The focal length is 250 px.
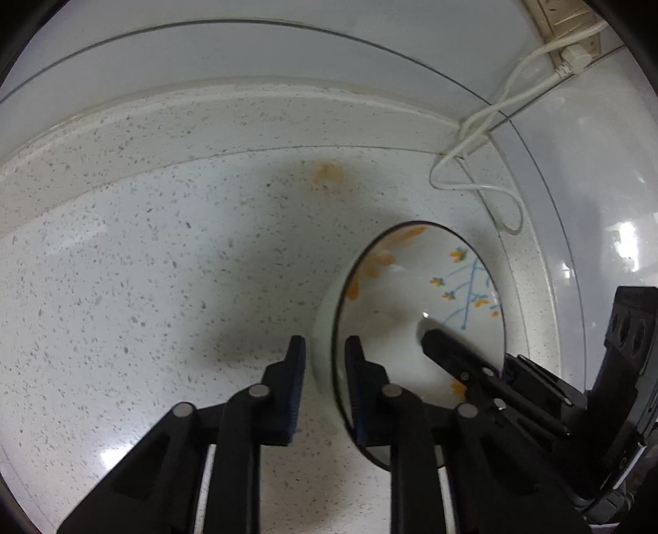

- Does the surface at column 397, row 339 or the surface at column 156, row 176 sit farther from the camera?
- the surface at column 397, row 339
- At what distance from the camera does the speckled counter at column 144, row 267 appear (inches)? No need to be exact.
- 4 in
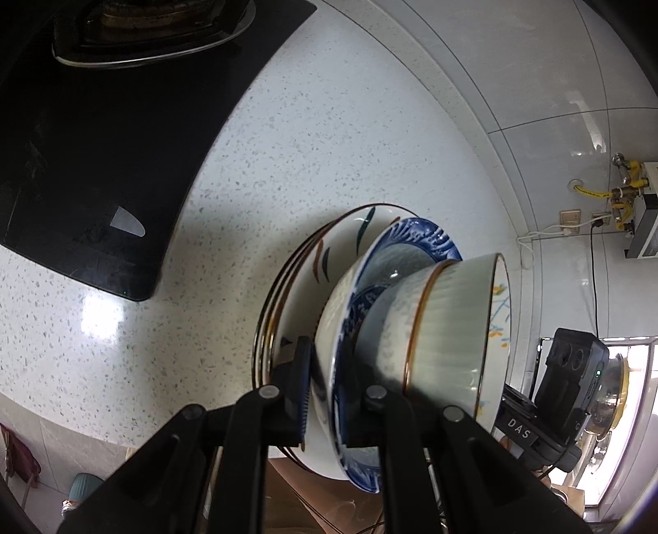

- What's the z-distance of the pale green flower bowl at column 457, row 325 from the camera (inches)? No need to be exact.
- 3 in
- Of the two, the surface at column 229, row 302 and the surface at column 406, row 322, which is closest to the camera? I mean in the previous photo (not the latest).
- the surface at column 229, row 302
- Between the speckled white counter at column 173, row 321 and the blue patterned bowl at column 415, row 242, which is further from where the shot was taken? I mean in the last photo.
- the blue patterned bowl
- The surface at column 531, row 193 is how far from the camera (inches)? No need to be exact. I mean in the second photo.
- 21 in
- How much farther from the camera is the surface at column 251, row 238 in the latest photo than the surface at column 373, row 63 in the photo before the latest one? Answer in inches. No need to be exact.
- 2 in
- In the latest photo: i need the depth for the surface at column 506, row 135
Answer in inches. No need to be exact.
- 16 in
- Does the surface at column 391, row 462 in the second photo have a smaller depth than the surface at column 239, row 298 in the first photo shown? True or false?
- true
